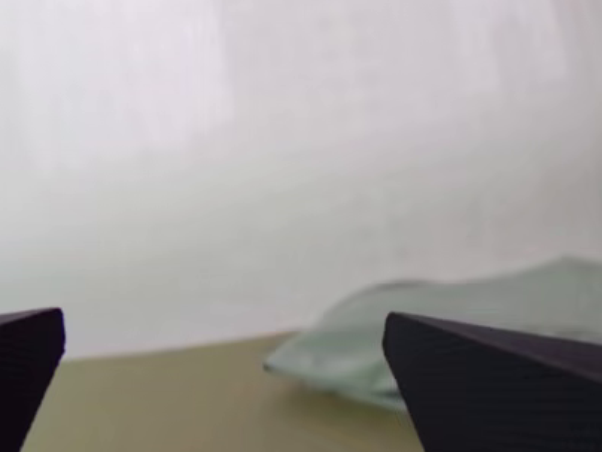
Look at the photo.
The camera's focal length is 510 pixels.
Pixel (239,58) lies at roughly 55.7 cm from the camera.
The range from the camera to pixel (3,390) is 7.5 cm.
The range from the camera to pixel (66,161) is 56.6 cm.
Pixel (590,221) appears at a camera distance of 61.1 cm.
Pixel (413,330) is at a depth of 9.8 cm.
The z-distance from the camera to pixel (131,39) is 54.6 cm.
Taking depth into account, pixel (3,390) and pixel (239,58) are 53.0 cm apart.
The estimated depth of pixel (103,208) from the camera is 57.6 cm.
